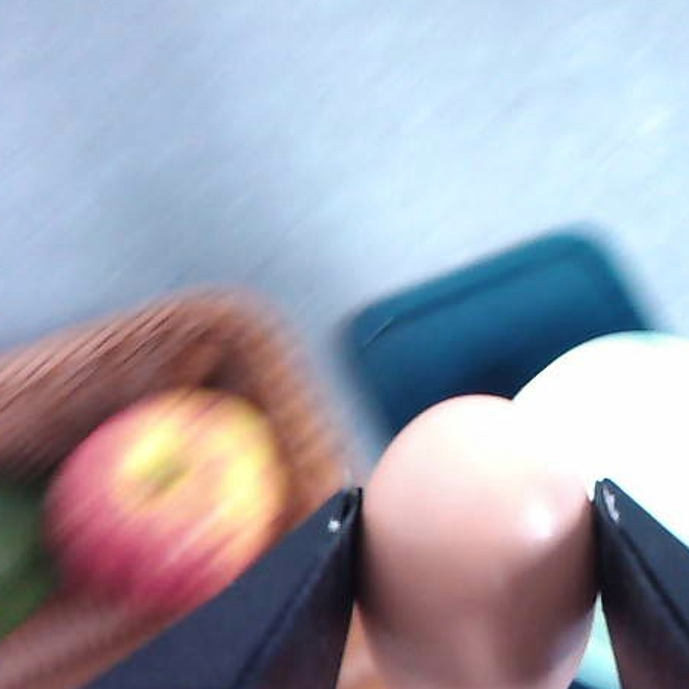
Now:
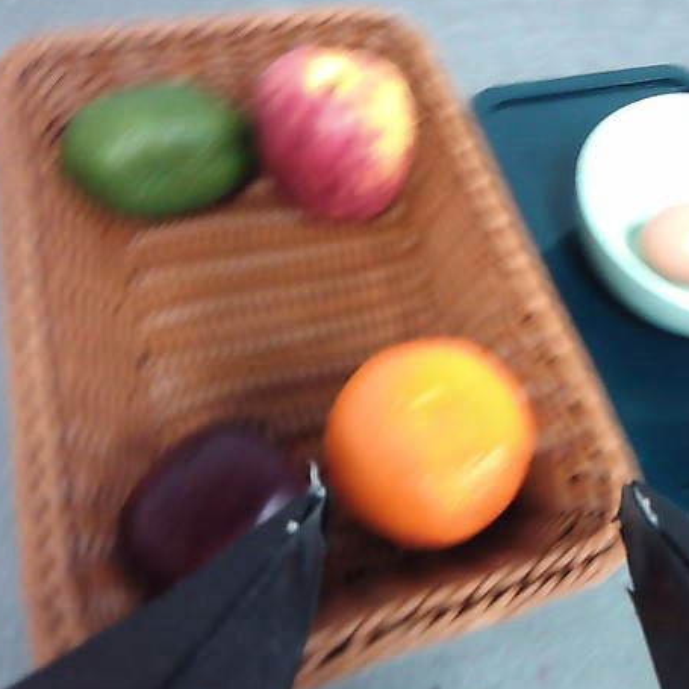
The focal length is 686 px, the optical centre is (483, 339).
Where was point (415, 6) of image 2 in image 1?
[259, 193]
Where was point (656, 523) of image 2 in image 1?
on the gripper
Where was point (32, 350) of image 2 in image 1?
out of view
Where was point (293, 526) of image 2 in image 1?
on the gripper
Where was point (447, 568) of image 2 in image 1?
out of view
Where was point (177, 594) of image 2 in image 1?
on the gripper
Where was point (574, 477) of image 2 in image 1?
out of view
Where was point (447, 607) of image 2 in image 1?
out of view
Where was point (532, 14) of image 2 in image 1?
[404, 176]
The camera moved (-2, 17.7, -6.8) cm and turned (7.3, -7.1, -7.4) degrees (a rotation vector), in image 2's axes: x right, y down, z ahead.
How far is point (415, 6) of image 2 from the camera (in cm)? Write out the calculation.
Match in image 1: (259, 193)
Lens distortion: small
Without the rotation = (259, 193) rotated by (-7.3, 7.1, 7.4) degrees = (367, 265)
Disparity in y = 265 - 6 = 259 px
Pixels from centre = 265 - 339 = -74 px
Depth = (focal length * move down - pixels from centre * move ahead) / disparity = (686 * 17.7 - (-74) * (-6.8)) / 259 = (12142.2 - 503.2) / 259 = 11639 / 259 = 44.9 cm
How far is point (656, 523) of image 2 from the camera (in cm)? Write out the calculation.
Match in image 1: it moves with the camera, so can't triangulate
Depth by eye ≈ 10.9 cm
